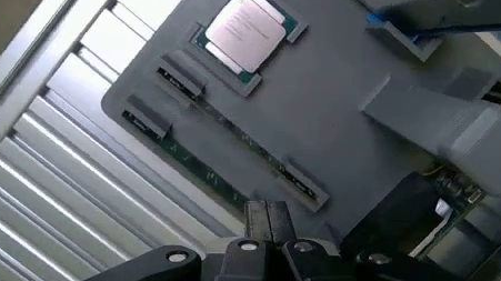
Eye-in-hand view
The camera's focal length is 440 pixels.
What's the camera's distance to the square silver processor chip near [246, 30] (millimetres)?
It's 284mm away.
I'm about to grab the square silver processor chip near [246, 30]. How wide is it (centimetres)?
Looks like 4.2cm.
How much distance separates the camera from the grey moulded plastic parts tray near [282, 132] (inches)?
Maybe 12.1in.
